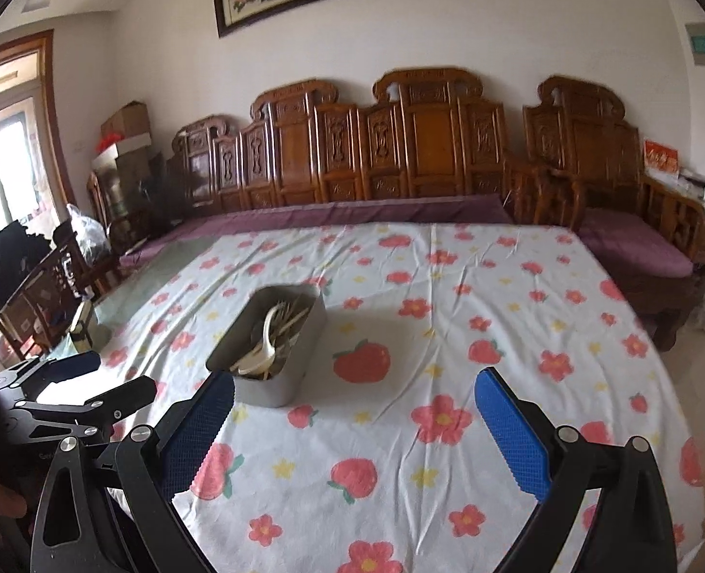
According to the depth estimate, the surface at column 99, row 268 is 53.8 inches from the camera.
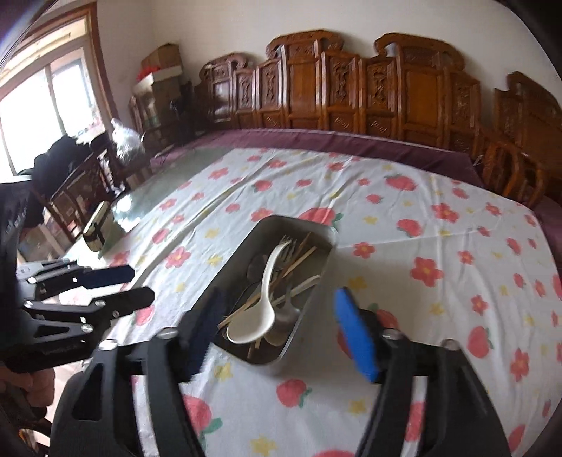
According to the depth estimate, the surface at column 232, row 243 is 15.0 inches from the camera.
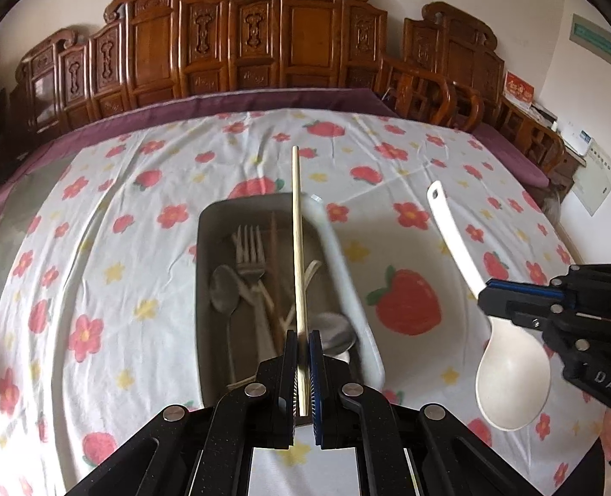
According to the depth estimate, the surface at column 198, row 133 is 18.0 inches from the camera.
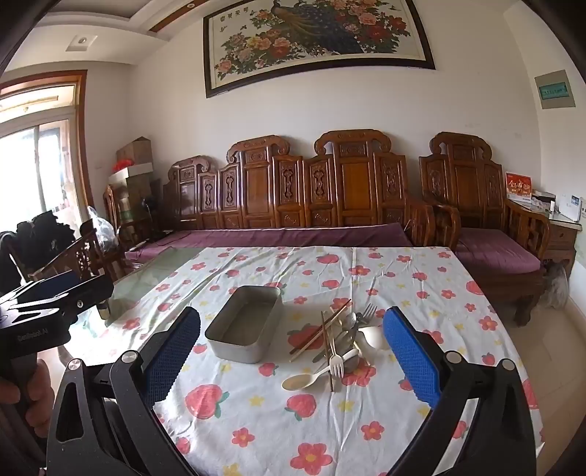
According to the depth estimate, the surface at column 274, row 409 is 11.8 inches from the camera.
